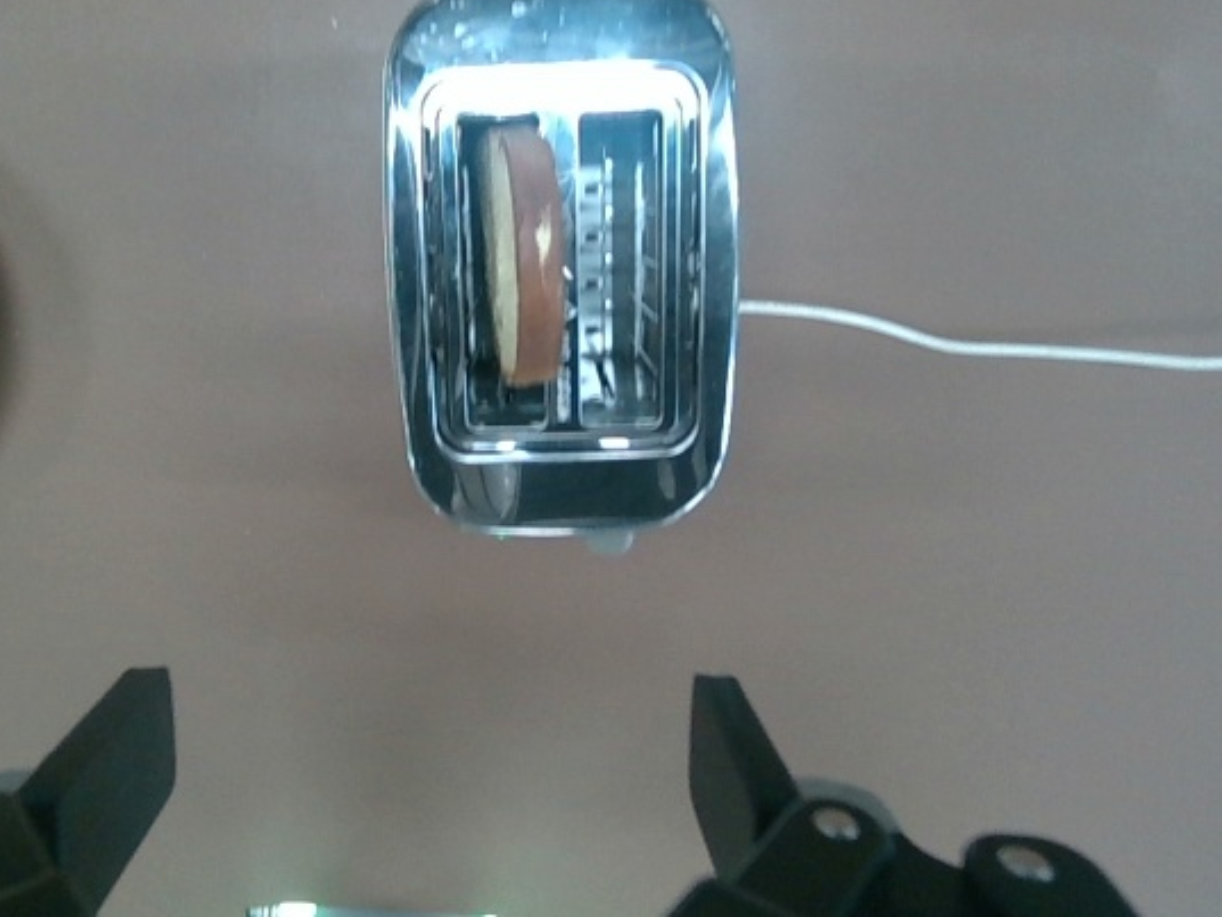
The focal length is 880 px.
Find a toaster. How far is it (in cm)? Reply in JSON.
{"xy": [551, 485], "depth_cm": 40.6}
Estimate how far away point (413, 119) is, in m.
0.377
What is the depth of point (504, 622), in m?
0.617
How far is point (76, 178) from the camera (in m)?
0.566
